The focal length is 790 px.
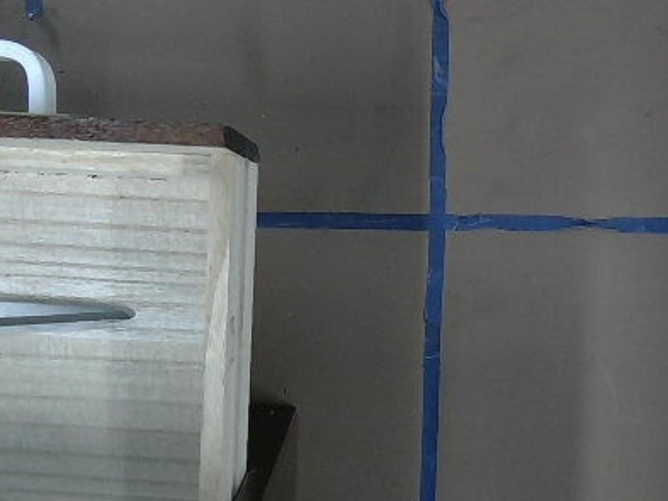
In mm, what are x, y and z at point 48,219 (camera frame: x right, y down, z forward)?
(-134, -14, 377)

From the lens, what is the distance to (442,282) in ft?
1.604

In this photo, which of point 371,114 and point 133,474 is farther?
point 371,114

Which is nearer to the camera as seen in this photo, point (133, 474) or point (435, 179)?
point (133, 474)

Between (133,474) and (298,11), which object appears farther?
(298,11)

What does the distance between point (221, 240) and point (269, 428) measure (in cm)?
16.9

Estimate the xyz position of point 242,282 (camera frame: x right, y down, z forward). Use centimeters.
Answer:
(-4.1, 1.4, 35.1)

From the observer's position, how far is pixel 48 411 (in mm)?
382

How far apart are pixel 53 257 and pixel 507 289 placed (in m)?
0.264

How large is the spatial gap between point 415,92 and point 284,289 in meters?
0.145

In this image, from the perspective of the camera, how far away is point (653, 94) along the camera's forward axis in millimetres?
470

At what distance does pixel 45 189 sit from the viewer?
37.6cm

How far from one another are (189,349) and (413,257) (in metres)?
0.168

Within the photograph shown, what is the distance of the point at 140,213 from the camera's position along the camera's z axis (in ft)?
1.222

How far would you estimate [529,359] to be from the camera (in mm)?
490

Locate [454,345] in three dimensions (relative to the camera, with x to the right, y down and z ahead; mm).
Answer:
(76, 60, 492)

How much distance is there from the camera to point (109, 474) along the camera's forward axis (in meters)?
0.382

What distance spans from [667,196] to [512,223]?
0.310ft

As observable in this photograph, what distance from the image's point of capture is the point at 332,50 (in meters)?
0.479

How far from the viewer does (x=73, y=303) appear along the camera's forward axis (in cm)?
37.9

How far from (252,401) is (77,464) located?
14.1 centimetres
